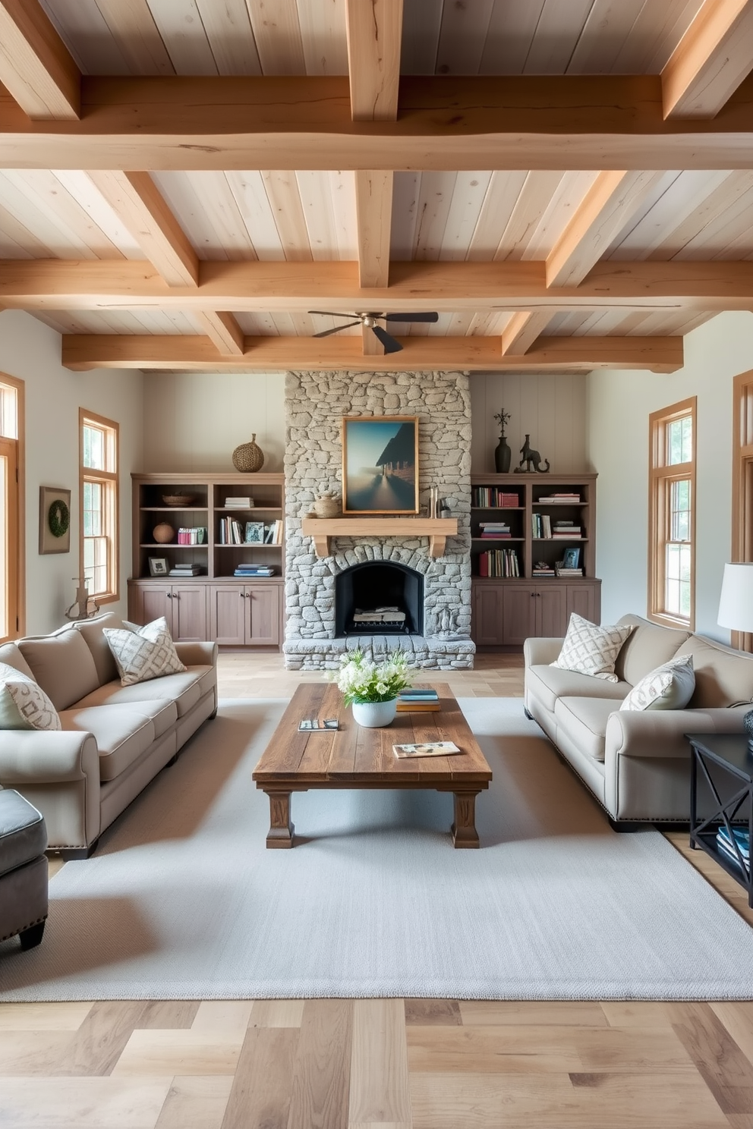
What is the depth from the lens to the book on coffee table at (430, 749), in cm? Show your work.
Edge pixels: (393, 752), (459, 747)
Actual span across the line of sight ≈ 30.6 cm
Span in pixels = √((459 − 393)² + (752 − 747)²) = 66 px
Focal length ≈ 690 px
Depth = focal length × actual span / span in pixels = 690 × 30.6 / 66 = 319.9 cm
